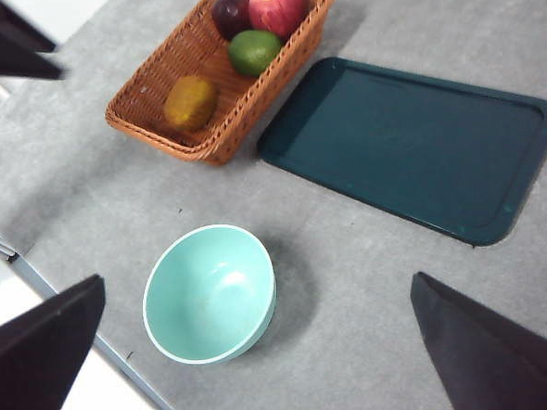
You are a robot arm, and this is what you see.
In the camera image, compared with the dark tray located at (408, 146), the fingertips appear lower.
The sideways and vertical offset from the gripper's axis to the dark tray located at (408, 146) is 15.2cm right and 4.3cm down.
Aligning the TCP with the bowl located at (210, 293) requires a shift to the left.
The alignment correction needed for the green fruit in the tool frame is 0.6cm left and 4.2cm up.
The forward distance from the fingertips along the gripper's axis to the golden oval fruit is 39.1cm.
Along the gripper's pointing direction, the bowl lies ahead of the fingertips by 23.9cm.
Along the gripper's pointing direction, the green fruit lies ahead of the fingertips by 42.0cm.
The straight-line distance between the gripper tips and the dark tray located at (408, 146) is 34.4cm.
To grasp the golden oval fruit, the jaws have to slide left.
